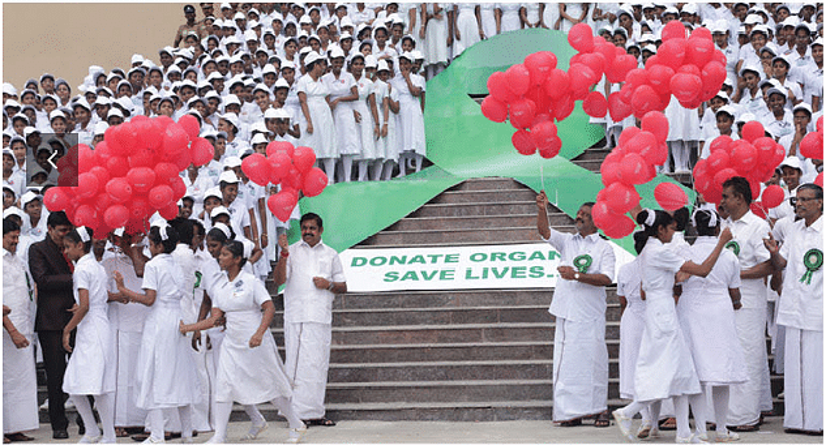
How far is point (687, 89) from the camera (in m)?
7.92
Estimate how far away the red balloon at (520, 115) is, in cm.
825.8
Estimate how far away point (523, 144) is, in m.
8.48
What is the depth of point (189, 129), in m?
8.49
